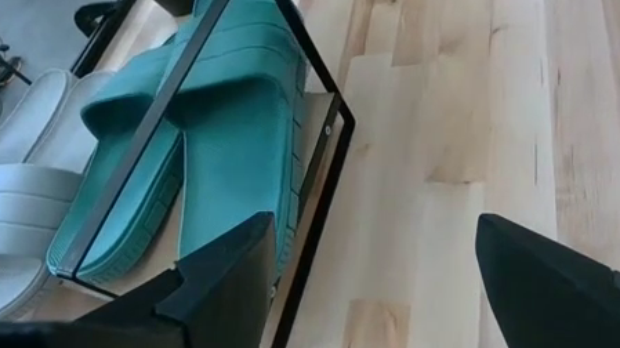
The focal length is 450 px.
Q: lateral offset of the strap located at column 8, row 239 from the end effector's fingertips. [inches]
left 10.2

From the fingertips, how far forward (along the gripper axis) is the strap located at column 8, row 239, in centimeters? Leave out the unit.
19.5

